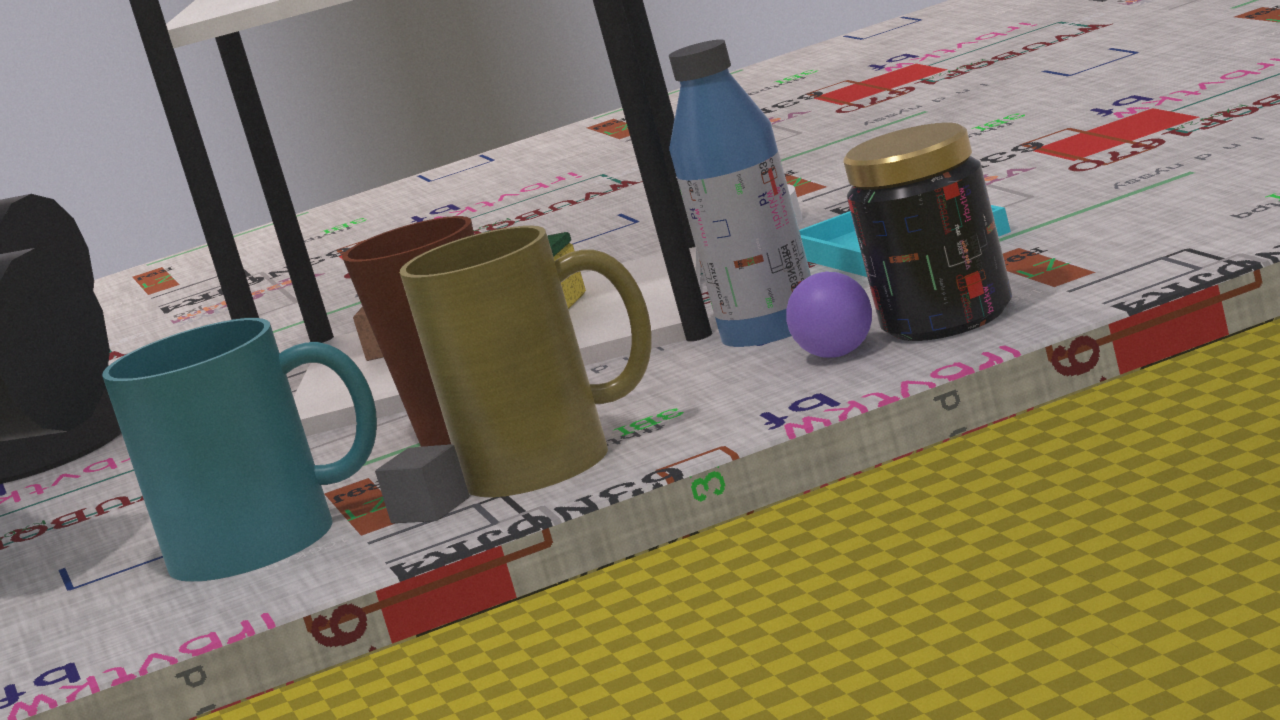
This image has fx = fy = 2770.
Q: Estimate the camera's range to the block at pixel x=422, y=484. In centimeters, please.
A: I'd estimate 130 cm.
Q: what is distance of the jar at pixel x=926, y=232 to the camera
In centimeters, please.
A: I'd estimate 134 cm.
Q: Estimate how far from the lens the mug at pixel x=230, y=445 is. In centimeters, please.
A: 129 cm.
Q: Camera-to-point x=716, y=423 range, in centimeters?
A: 133 cm, roughly.
